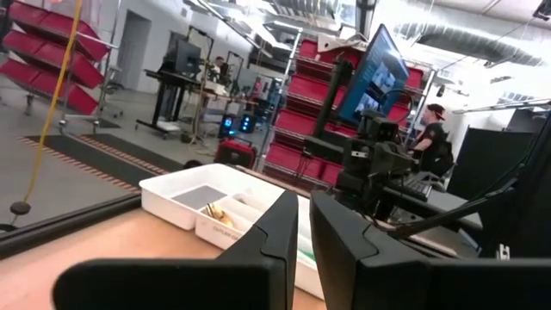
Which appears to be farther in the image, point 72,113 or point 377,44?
point 72,113

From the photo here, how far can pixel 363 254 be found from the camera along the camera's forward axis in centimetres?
6.1

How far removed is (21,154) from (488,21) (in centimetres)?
567.6

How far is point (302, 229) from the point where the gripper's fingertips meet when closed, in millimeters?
512

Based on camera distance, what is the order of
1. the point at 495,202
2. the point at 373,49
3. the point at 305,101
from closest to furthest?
1. the point at 495,202
2. the point at 373,49
3. the point at 305,101

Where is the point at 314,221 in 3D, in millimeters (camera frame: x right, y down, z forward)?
(13, 22, 96)

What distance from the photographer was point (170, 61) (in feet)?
13.817

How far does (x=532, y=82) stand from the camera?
14.494 ft

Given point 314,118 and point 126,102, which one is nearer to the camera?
point 314,118

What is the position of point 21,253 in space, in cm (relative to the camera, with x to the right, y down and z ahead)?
(-29.4, 10.9, 31.6)

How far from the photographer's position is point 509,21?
3778 mm

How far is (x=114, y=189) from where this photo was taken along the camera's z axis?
2.362m

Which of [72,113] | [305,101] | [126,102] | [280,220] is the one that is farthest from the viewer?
[126,102]

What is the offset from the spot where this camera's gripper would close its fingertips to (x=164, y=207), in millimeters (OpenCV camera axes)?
(-203, 64, 362)

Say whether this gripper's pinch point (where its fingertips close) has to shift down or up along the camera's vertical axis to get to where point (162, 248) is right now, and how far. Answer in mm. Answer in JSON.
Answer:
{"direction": "down", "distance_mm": 113}

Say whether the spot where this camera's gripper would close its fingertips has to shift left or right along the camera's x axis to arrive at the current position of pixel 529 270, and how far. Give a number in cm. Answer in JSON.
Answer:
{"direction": "right", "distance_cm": 2.2}

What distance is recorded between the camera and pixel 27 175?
6.949ft

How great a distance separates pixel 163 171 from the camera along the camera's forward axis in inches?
121.34

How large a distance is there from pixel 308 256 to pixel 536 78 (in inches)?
226.22

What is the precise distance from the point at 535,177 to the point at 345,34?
192.60 inches

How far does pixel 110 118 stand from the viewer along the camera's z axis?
442.1 centimetres

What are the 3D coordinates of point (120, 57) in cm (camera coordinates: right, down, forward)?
(-302.4, -194.6, 533.3)

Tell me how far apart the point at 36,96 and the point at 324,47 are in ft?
13.670

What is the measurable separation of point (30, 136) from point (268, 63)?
3.949 metres

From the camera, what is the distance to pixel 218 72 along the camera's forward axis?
499.0 cm

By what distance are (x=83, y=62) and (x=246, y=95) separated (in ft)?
8.610
